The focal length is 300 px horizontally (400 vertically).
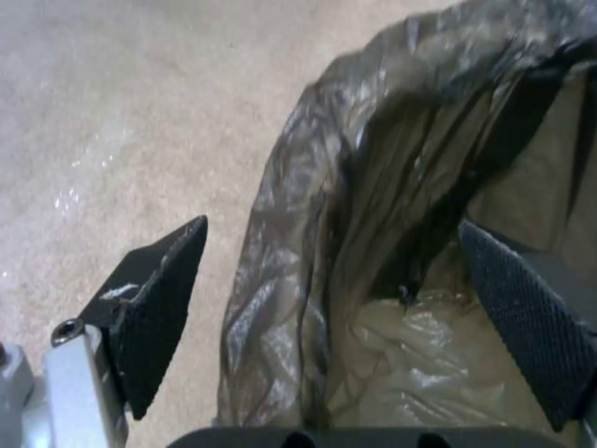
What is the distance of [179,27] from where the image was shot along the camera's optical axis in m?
0.52

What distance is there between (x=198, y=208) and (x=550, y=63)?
0.34 metres

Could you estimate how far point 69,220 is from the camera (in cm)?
35.0

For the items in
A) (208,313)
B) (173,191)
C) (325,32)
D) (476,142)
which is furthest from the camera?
(325,32)

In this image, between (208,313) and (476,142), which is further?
(208,313)

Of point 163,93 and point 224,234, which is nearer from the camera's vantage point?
point 224,234

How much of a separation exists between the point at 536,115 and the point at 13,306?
1.501ft

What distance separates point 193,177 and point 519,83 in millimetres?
341

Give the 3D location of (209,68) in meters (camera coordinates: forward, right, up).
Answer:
(0.479, -0.141, 0.186)

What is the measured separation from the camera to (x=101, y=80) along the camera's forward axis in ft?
1.48

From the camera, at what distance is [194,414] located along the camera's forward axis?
27.5cm

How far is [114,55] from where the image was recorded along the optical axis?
474 mm

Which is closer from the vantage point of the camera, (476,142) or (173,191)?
(476,142)

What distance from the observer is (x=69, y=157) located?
38.7cm

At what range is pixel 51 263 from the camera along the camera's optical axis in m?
0.33

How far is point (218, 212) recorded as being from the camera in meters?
0.37

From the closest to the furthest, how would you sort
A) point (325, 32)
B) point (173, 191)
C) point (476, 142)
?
1. point (476, 142)
2. point (173, 191)
3. point (325, 32)

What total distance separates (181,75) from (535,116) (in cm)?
45.0

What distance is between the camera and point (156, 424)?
27.1 cm

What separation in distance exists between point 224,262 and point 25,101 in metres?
0.34

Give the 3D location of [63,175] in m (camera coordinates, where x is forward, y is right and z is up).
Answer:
(0.375, -0.292, 0.047)

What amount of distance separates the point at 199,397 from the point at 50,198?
0.26 meters

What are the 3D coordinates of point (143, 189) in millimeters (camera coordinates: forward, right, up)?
(377, -193, 34)
